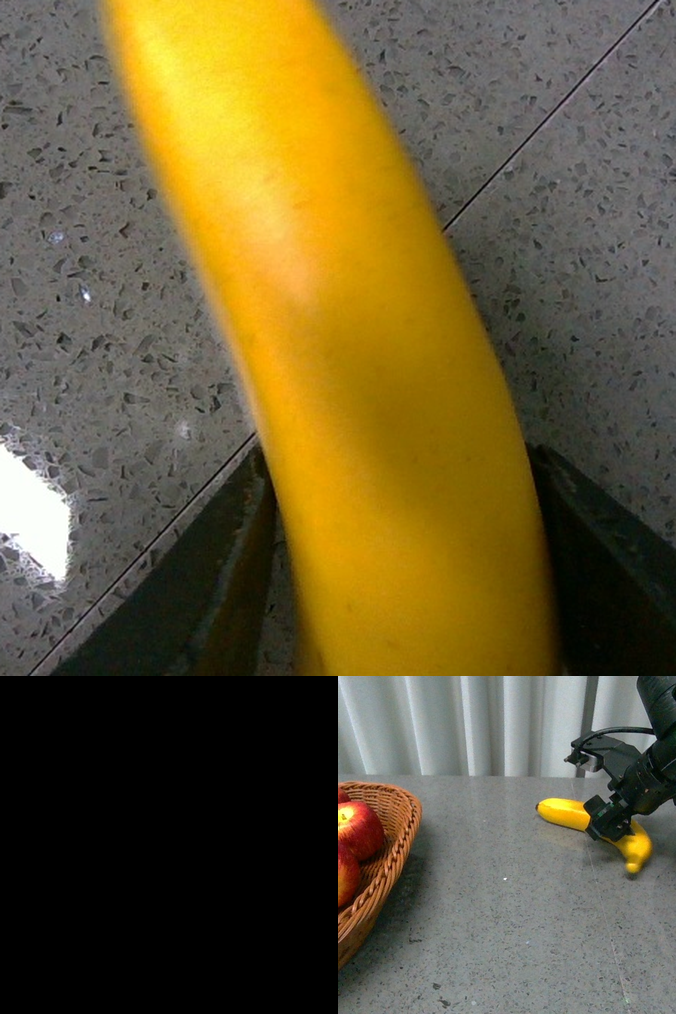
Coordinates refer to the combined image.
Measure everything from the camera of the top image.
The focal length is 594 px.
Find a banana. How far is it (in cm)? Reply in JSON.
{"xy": [344, 381], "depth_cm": 7.5}
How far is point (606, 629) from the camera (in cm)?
7.9
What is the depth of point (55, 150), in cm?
11.9
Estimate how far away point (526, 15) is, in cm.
14.5
